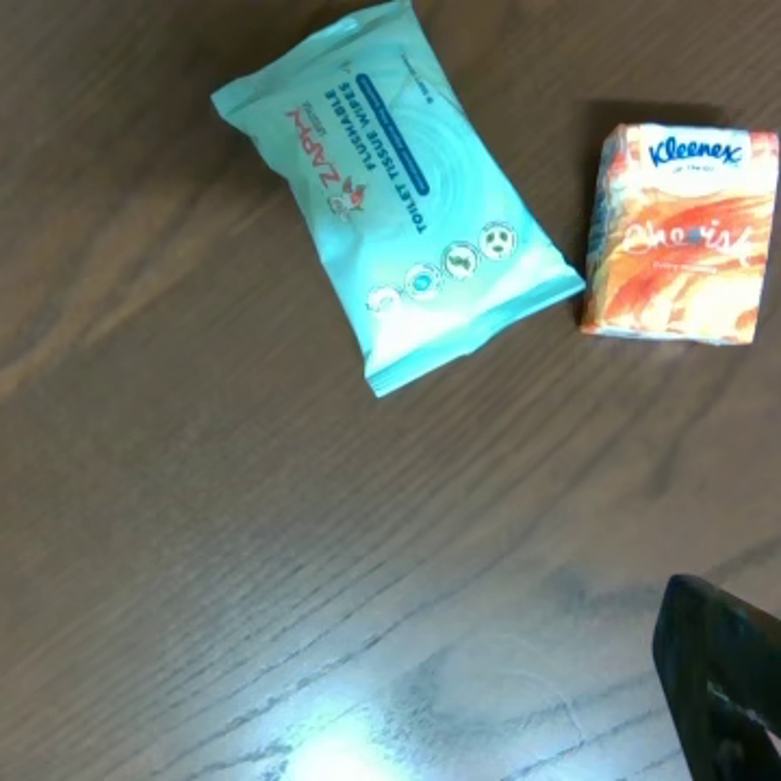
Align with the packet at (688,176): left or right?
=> right
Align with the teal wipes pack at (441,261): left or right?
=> right
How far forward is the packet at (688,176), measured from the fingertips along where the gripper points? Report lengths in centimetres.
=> 17.7
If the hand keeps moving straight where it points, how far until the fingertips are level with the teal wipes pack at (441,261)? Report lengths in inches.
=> 6.9
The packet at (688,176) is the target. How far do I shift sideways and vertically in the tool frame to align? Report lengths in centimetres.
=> 13.6 to the right and 3.7 up
